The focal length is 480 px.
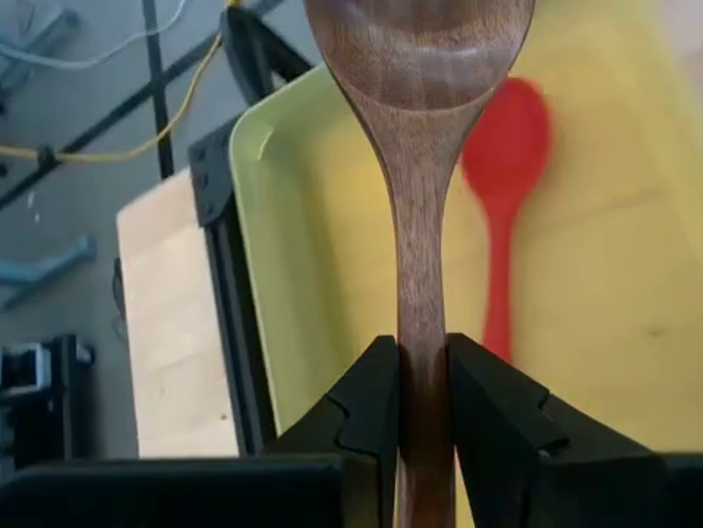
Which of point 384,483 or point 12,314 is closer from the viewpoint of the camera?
point 384,483

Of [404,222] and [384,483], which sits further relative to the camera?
[404,222]

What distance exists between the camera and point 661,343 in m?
0.20

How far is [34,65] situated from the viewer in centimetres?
246.4

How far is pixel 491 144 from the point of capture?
0.24 m

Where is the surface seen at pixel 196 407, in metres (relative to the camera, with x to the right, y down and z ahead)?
(-0.108, 0.100, 0.334)

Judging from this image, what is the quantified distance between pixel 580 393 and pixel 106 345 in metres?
2.02

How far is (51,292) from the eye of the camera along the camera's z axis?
218.2 centimetres

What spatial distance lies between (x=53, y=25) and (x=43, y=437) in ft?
6.23

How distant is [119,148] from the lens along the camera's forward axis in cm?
199.7

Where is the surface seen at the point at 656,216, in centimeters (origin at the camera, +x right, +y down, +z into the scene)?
(13.6, -2.1, 20.4)

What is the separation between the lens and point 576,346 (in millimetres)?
215

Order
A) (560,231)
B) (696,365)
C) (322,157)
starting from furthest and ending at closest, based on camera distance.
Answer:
(322,157) → (560,231) → (696,365)

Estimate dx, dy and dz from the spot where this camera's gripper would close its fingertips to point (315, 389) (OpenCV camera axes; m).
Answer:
(-0.034, 0.047, 0.146)

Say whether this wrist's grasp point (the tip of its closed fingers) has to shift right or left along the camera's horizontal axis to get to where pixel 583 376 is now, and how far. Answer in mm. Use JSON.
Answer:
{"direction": "right", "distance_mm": 92}

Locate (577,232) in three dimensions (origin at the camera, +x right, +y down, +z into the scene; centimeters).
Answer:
(10.8, -1.5, 22.1)

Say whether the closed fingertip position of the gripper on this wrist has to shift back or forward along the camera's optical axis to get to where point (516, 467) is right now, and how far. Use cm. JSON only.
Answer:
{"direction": "back", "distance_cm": 4.6}

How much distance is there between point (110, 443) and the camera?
1.80 meters

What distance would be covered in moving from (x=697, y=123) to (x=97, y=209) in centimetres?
225.0

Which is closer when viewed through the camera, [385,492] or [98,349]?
[385,492]

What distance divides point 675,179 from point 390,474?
0.656 feet

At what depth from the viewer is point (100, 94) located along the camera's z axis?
6.934 ft

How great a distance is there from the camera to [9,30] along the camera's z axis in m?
2.37

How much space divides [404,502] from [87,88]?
2544 millimetres

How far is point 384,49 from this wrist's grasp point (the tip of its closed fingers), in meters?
0.07

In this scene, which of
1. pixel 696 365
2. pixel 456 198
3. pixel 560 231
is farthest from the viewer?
pixel 456 198
